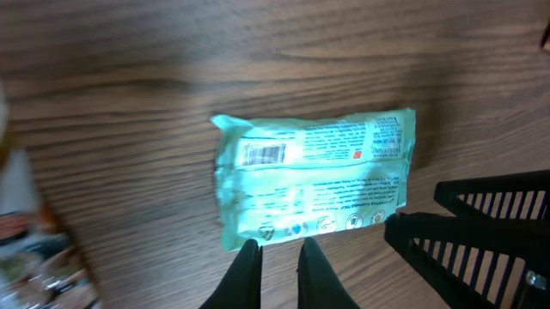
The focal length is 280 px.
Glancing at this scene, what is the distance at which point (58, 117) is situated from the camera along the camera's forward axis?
0.126 meters

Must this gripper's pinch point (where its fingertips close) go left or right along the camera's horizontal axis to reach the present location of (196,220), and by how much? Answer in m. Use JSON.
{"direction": "left", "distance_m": 0.047}

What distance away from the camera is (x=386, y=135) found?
168 millimetres

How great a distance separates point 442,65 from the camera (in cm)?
20.1

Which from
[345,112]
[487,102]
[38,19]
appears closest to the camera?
[38,19]

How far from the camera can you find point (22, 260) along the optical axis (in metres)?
0.121

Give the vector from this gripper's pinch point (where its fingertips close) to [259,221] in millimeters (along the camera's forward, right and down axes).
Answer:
(64, -9, 4)

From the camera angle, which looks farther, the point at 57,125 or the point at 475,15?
the point at 475,15

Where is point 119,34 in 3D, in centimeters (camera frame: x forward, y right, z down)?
(12.6, -7.1, -5.5)

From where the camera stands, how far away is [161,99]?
140 millimetres

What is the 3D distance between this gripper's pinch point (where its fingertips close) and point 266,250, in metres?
0.102

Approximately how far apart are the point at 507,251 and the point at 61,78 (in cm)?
19.9

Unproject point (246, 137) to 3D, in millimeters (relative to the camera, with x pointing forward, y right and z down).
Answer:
(147, -16, -9)

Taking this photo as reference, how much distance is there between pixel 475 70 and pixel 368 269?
0.596 feet

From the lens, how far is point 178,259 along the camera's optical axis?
16.9 cm

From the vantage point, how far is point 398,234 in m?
0.152

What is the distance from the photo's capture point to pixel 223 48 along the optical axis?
143 mm

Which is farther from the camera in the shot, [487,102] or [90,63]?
[487,102]

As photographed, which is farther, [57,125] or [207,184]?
[207,184]

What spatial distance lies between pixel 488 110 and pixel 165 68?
254 mm

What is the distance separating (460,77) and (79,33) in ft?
0.800

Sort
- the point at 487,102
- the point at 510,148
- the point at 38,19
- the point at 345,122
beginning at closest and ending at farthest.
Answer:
the point at 38,19 → the point at 345,122 → the point at 487,102 → the point at 510,148

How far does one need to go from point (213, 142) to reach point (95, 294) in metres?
0.101

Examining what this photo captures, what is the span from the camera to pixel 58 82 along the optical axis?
12.3cm

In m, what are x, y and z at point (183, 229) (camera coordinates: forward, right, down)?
(0.164, -0.055, 0.044)

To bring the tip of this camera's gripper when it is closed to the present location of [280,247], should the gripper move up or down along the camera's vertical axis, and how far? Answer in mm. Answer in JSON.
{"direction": "down", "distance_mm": 31}
